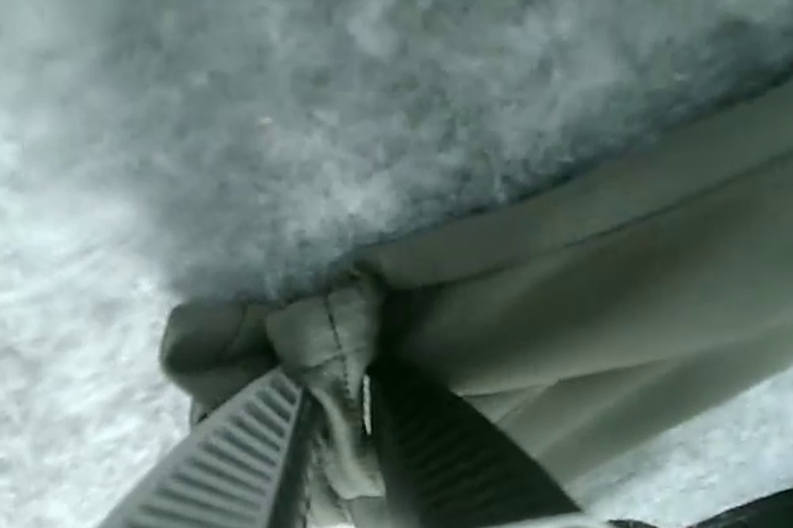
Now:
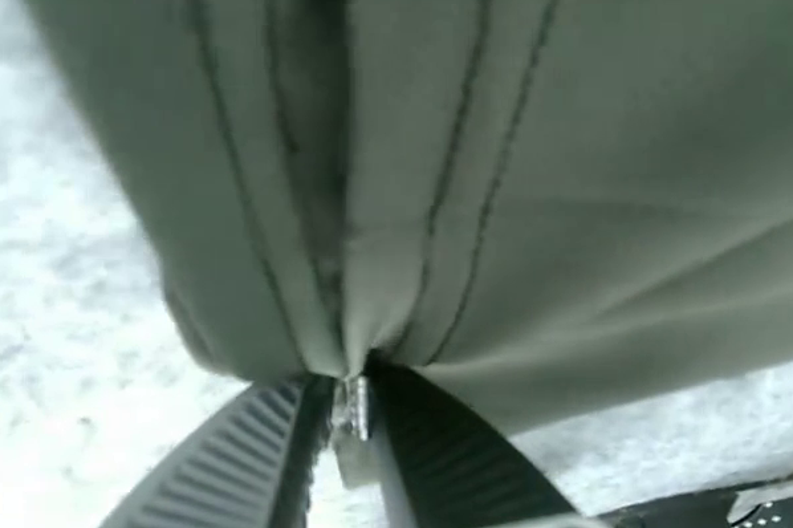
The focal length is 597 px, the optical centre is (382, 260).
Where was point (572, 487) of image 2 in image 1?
[666, 491]
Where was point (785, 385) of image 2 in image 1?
out of view
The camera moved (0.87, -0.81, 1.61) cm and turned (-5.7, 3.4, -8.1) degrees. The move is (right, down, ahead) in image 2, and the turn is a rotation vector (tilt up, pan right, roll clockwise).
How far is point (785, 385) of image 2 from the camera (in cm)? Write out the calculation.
Same point in image 1: out of view, so can't triangulate
Depth by eye ≈ 16.4 cm
